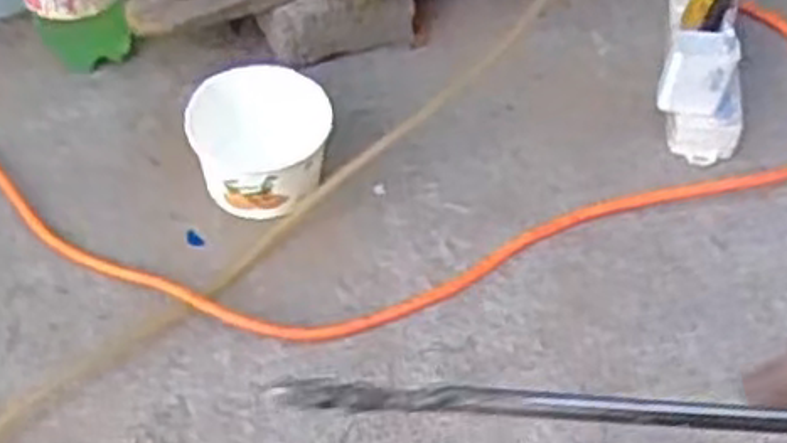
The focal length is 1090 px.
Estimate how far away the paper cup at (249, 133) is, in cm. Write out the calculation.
Endpoints: (258, 64), (258, 222)
Physical size ≈ 11.9 cm
Apparent size = 222 − 64 = 158 px
Distance from the camera = focal length × physical size ÷ apparent size = 1090 × 11.9 ÷ 158 = 82.1 cm
